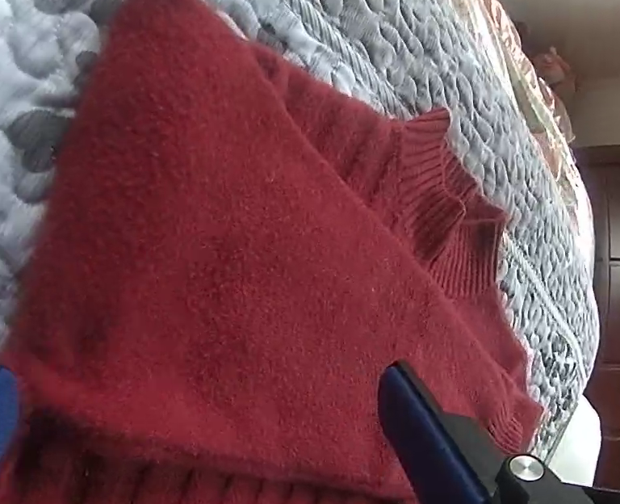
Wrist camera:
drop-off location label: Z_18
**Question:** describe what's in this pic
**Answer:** A folded red knit sweater lies on a grey quilted bedspread, with a gripper's fingers at the edge of the view.

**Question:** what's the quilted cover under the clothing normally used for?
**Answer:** It's used to cover a bed and keep people warm.

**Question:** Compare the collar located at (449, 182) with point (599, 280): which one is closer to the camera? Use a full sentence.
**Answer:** Weighing the collar located at (449, 182) against point (599, 280) for camera distance, the nearer is the collar located at (449, 182).

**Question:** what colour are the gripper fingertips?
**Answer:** dark blue

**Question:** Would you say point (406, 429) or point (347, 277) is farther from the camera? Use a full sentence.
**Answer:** Checking point (406, 429) against point (347, 277), the farther from the camera turns out to be point (347, 277).

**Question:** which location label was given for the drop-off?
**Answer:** The drop-off location label is Z_18.

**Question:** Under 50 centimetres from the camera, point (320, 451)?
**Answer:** yes

